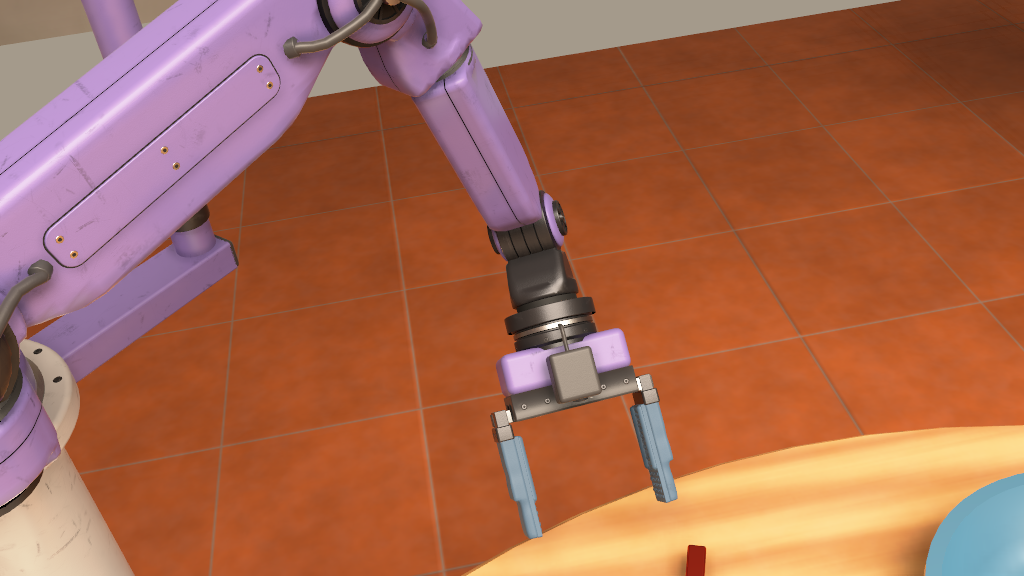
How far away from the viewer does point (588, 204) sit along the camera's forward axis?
2506 mm

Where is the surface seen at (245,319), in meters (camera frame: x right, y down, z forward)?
(-0.616, 0.073, 2.266)

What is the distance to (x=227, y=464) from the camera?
1911mm

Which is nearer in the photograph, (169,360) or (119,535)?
(119,535)

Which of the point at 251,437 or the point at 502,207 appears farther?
the point at 251,437

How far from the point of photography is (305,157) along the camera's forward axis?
111.73 inches

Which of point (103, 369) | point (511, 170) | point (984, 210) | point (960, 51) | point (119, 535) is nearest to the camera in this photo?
point (511, 170)

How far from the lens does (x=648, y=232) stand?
7.826 feet

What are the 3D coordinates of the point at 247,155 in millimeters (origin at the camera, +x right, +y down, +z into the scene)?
(-140, -70, 518)

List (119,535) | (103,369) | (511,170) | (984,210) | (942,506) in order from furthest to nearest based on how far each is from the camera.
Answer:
(984,210) → (103,369) → (119,535) → (942,506) → (511,170)

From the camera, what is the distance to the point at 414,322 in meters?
2.199

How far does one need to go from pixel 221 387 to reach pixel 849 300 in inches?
53.57

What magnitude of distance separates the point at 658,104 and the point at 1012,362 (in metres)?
1.303

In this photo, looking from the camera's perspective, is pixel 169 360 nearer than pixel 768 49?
Yes

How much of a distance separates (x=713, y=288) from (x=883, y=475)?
1.406 meters

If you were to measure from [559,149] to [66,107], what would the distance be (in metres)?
2.315

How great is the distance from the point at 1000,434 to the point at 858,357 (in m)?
1.187

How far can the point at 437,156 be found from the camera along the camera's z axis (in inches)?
109.07

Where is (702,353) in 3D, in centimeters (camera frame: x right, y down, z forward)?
(39.4, 13.6, 203.1)

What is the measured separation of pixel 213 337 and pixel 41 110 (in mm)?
1821

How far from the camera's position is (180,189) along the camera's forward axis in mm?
496

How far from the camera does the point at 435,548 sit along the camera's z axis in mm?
1707

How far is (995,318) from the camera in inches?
79.91
